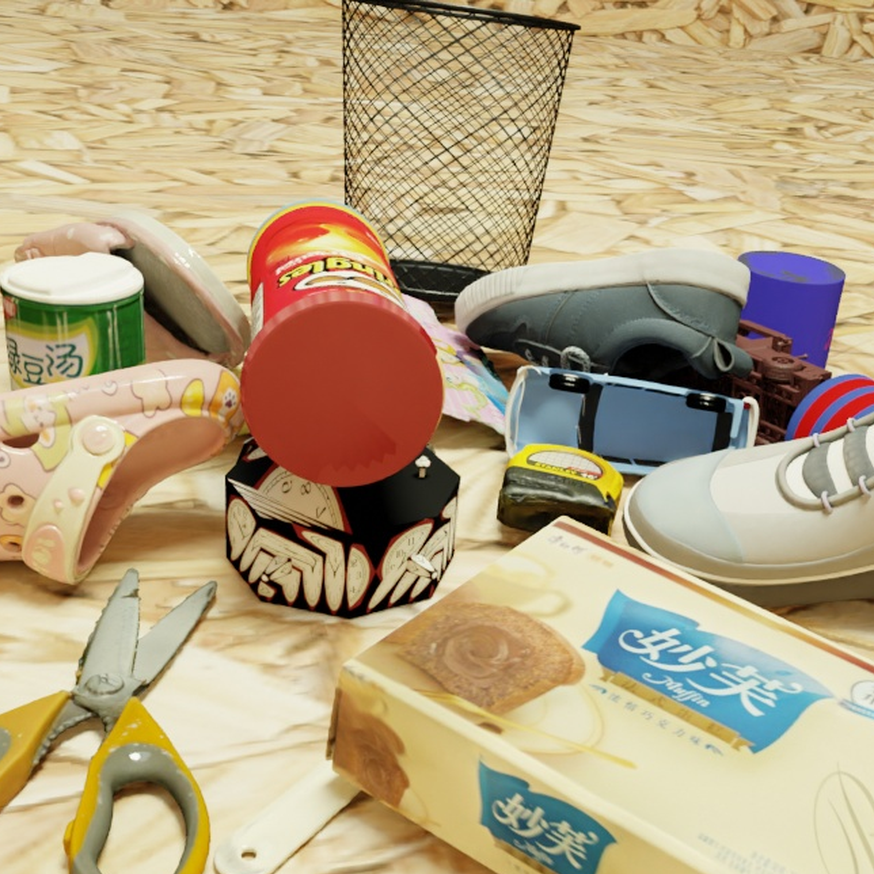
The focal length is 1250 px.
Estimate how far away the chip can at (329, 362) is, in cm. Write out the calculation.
Opposite edges: (341, 204), (341, 487)
Physical span across the view ~ 14.0 cm
Apparent span = 487 - 204 = 283 px
Depth = focal length * physical span / apparent span = 1250 * 14.0 / 283 = 61.8 cm
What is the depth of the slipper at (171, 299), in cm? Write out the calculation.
Opposite edges: (63, 225), (241, 361)
Physical span across the view ~ 13.5 cm
Apparent span = sqrt((241 - 63)**2 + (361 - 225)**2) = 224 px
Depth = focal length * physical span / apparent span = 1250 * 13.5 / 224 = 75.3 cm
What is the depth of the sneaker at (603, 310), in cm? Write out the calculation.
Opposite edges: (454, 321), (751, 359)
Physical span across the view ~ 19.6 cm
Apparent span = sqrt((751 - 454)**2 + (359 - 321)**2) = 299 px
Depth = focal length * physical span / apparent span = 1250 * 19.6 / 299 = 81.9 cm
